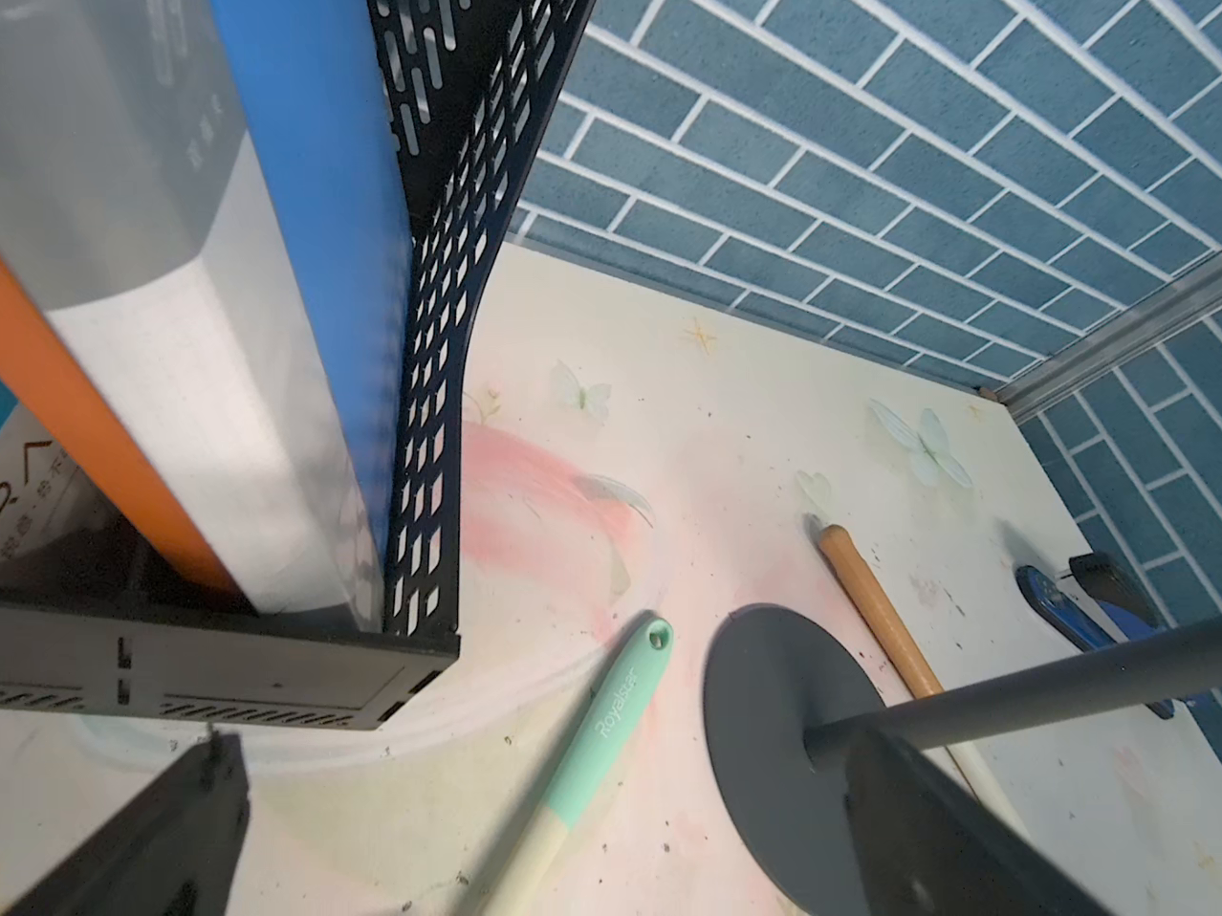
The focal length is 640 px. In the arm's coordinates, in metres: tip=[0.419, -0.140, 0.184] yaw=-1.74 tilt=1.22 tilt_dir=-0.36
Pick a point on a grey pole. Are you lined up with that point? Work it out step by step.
Grey pole: pixel (1001, 703)
Going straight down, the gripper lands at: (292, 870)
Error right in the image ≈ 0.245 m
Error up in the image ≈ 0.053 m
Image right, in the arm's axes = (cos(yaw), sin(yaw)) = (cos(-1.74), sin(-1.74)) = (-0.168, -0.986)
Image up, in the arm's axes = (-sin(yaw), cos(yaw)) = (0.986, -0.168)
Move = error right × image right + error up × image up = 0.245 × (-0.168, -0.986) + 0.053 × (0.986, -0.168) = (0.011, -0.250) m
Target = tip + move = (0.419, -0.140) + (0.011, -0.250) = (0.430, -0.390) m
Distance to move = √(0.011² + (-0.250)²) = 0.250 m
Lined up (within 0.02 m)? 0.250 ≥ 0.02, so no
